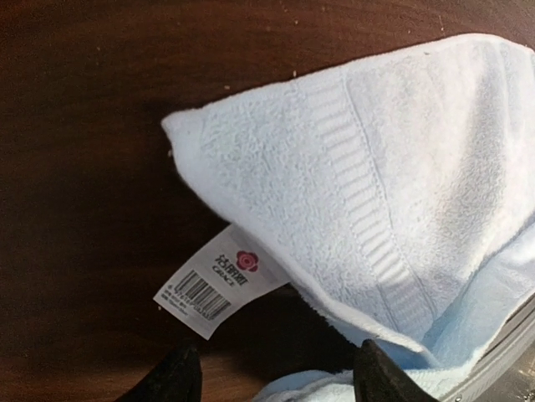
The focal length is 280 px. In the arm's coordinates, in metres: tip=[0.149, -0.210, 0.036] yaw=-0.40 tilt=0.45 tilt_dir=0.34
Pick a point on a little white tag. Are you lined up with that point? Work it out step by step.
Little white tag: pixel (231, 271)
Where the gripper would land: (257, 322)
Gap right in the picture ≈ -0.011 m
Gap up in the picture ≈ 0.027 m
Picture right, in the arm's axes = (cos(yaw), sin(yaw)) = (cos(-0.40), sin(-0.40)) = (0.921, -0.389)
Picture up, in the arm's axes = (-sin(yaw), cos(yaw)) = (0.389, 0.921)
Move = gap right · picture right + gap up · picture up = -0.011 · (0.921, -0.389) + 0.027 · (0.389, 0.921) = (0.000, 0.029) m
Goal = tip + move = (0.149, -0.210) + (0.000, 0.029) = (0.149, -0.181) m
Distance to move = √(0.000² + 0.029²) = 0.029 m
Lined up (within 0.02 m)? 0.029 ≥ 0.02, so no
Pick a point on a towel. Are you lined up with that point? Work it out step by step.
Towel: pixel (378, 172)
Where the gripper would land: (257, 322)
Gap right in the picture ≈ 0.058 m
Gap up in the picture ≈ 0.066 m
Picture right, in the arm's axes = (cos(yaw), sin(yaw)) = (cos(-0.40), sin(-0.40)) = (0.921, -0.389)
Picture up, in the arm's axes = (-sin(yaw), cos(yaw)) = (0.389, 0.921)
Move = gap right · picture right + gap up · picture up = 0.058 · (0.921, -0.389) + 0.066 · (0.389, 0.921) = (0.079, 0.038) m
Goal = tip + move = (0.149, -0.210) + (0.079, 0.038) = (0.228, -0.172) m
Distance to move = √(0.079² + 0.038²) = 0.088 m
Lined up (within 0.02 m)? 0.088 ≥ 0.02, so no
